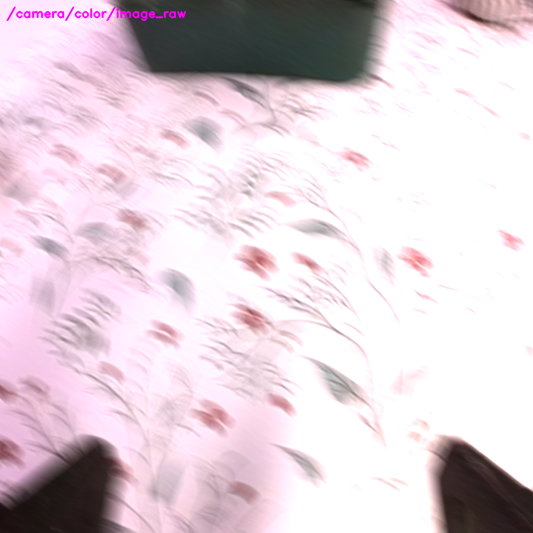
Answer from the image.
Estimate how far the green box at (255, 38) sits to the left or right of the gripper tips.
0.6 inches to the left
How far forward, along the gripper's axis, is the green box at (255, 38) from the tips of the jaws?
10.3 inches
